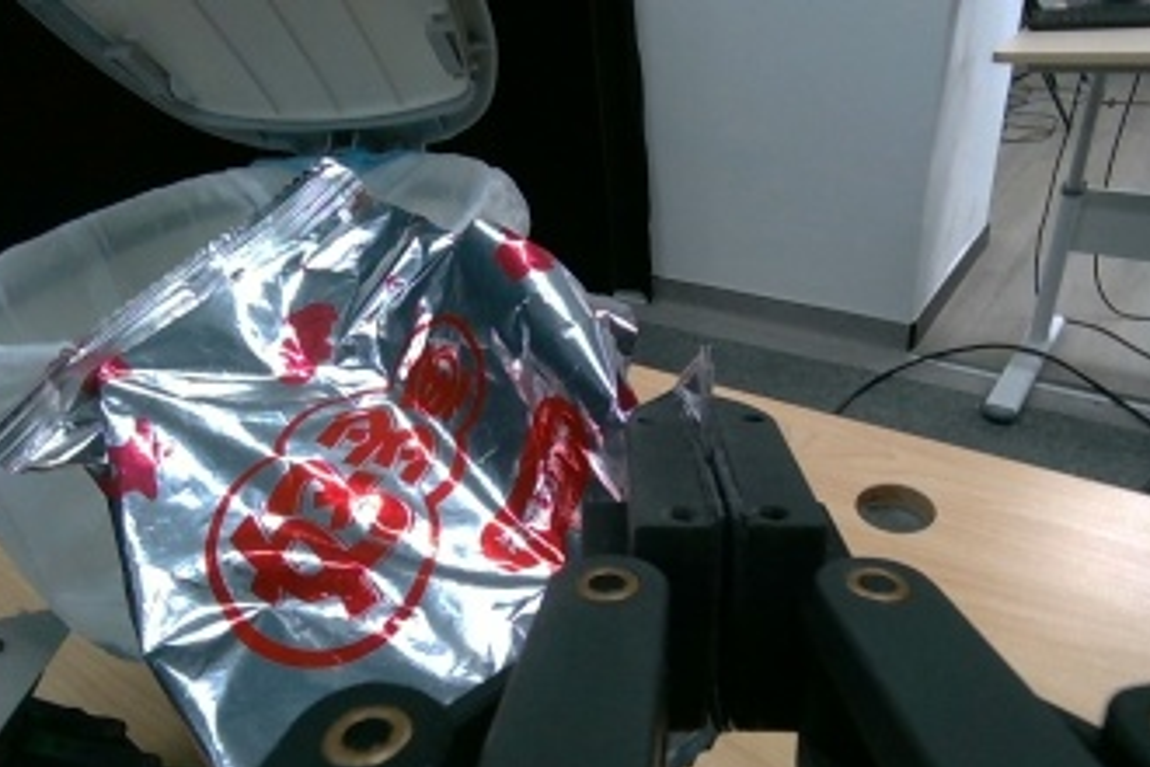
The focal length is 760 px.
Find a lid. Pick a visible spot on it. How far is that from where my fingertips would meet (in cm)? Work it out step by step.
Where the fingertips would meet: at (689, 462), depth: about 11.2 cm
Lid: at (304, 78), depth: about 34.9 cm
Forward = object depth - fingertip depth = 34.9 - 11.2 = 23.7 cm
Right of the fingertips: about -15.9 cm
Down from the fingertips: about -16.4 cm
Straight-line distance = sqrt(forward^2 + right^2 + down^2) = sqrt(23.7^2 + (-15.9)^2 + (-16.4)^2) = 32.9 cm
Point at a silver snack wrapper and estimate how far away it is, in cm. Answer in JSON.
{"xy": [339, 413], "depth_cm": 12.8}
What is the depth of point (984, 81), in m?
1.805
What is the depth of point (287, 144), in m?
0.385
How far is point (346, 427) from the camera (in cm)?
12.6
